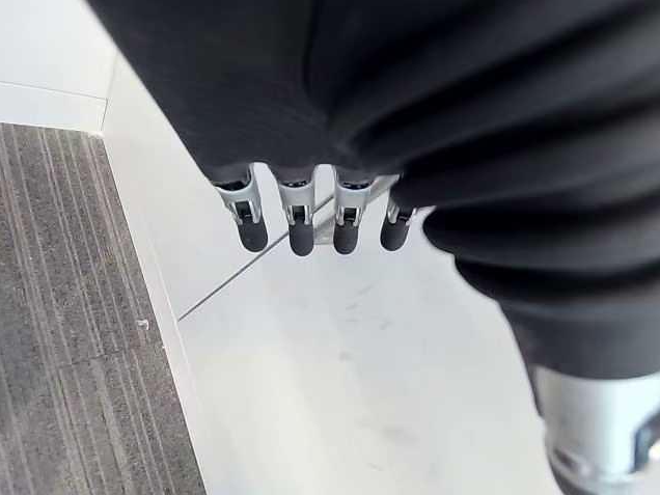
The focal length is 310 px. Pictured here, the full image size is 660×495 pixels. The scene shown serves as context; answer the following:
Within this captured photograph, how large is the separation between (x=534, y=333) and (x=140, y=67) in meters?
0.102

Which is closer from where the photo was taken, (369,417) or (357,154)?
(357,154)

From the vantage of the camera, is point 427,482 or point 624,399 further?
point 427,482

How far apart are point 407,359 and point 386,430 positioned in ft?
0.202

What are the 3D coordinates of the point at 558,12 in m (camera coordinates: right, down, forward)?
(0.030, -0.030, 0.040)

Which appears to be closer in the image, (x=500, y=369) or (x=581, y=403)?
(x=581, y=403)

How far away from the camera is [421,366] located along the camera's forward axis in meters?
0.187

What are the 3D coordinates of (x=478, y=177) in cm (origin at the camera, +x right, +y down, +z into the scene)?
(2.9, -1.4, 6.1)

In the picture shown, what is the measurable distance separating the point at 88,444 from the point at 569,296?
0.618 meters

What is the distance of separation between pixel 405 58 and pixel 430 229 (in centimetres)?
4.2

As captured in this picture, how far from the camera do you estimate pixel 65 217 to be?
21.01 inches

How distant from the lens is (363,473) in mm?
239

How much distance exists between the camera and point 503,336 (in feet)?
0.494

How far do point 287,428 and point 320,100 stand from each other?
0.323 m

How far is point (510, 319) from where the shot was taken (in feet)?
0.258

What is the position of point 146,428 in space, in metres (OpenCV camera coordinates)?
(-0.294, 0.289, 0.502)

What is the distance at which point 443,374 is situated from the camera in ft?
0.583

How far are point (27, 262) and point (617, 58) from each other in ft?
2.174

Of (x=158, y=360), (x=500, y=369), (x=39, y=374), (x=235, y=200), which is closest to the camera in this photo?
(x=235, y=200)

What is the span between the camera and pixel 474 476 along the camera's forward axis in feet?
0.569

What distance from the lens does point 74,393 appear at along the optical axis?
45.9cm

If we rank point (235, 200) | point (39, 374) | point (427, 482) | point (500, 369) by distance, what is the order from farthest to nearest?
point (39, 374), point (427, 482), point (500, 369), point (235, 200)

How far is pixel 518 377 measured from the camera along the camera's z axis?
149mm
